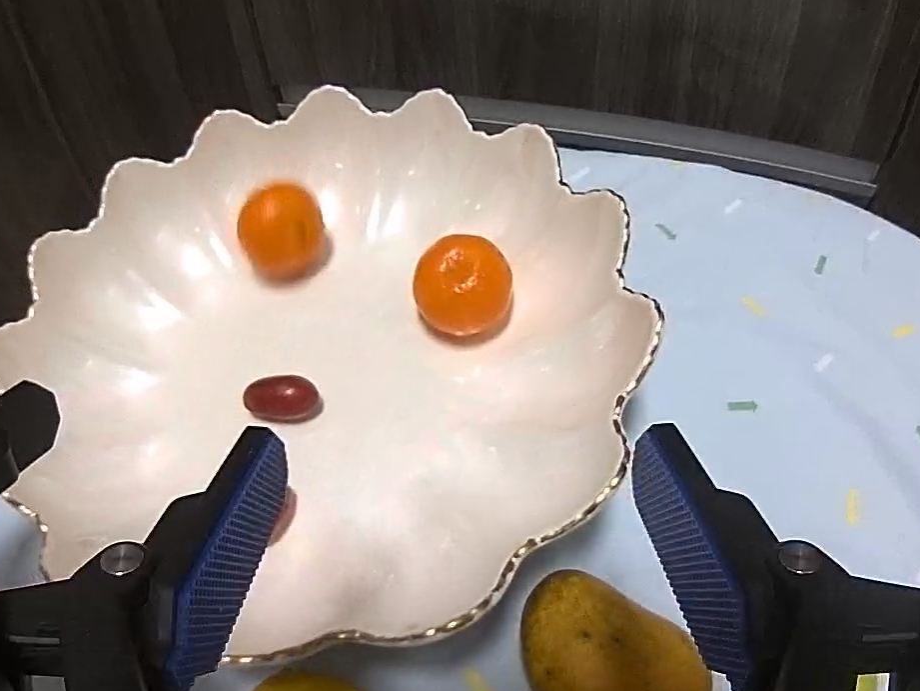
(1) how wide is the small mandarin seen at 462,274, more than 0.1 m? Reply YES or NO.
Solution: NO
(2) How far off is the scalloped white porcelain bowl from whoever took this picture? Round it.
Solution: approximately 0.24 m
